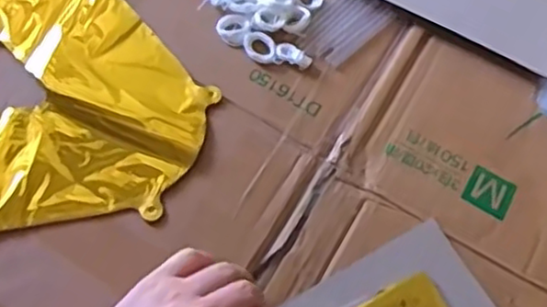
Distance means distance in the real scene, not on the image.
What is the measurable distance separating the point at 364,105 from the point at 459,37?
113 mm

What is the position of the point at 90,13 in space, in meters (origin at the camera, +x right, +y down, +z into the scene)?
(-0.156, -0.119, 0.549)

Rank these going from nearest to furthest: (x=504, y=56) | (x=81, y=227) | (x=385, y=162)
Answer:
(x=81, y=227) < (x=385, y=162) < (x=504, y=56)

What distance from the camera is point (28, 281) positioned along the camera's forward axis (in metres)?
0.462

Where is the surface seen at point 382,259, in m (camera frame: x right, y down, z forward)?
(0.076, 0.074, 0.494)

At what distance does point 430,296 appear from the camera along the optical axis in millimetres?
484

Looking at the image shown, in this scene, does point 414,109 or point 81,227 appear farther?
point 414,109

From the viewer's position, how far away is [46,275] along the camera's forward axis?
46.6 cm

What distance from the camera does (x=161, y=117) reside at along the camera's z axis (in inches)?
20.34

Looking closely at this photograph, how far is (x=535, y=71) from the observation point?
58.1 cm

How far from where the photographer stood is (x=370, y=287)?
48.3 centimetres

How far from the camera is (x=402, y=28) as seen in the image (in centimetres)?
59.0

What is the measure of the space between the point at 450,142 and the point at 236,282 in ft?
0.730

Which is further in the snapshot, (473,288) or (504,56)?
(504,56)

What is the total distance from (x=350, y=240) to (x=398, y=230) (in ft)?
0.119

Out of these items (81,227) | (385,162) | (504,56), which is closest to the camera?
(81,227)

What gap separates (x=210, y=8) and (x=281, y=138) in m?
0.133

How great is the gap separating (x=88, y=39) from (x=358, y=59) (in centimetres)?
22.6

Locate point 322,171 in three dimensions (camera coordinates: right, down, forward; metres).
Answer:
(0.036, 0.013, 0.522)

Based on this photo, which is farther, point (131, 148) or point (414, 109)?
point (414, 109)

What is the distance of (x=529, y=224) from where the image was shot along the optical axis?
20.61 inches

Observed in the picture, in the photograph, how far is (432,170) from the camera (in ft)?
1.753

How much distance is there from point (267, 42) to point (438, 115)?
5.85 inches
